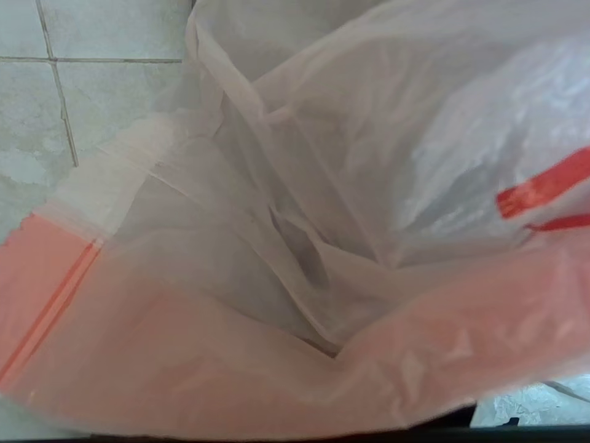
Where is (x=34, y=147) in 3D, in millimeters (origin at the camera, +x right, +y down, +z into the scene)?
(-217, -61, 319)

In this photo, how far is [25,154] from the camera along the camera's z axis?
0.320 metres

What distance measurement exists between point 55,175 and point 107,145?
0.056 m

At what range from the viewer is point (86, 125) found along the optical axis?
321mm

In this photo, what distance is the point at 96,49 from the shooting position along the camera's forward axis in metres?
0.290

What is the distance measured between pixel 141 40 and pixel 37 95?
0.091 meters

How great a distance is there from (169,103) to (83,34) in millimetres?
77

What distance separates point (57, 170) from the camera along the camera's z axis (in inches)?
13.24

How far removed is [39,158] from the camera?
325 millimetres

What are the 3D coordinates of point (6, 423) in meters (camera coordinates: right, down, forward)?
(-0.417, 0.291, 0.545)

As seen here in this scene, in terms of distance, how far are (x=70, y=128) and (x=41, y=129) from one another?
0.022 m

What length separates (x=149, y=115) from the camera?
33.1cm

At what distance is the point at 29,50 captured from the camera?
27.7cm

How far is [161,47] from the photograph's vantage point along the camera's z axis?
30.4cm

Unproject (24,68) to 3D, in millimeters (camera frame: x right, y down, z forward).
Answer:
(-200, -113, 283)

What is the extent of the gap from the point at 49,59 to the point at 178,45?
95mm

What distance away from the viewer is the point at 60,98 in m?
0.302
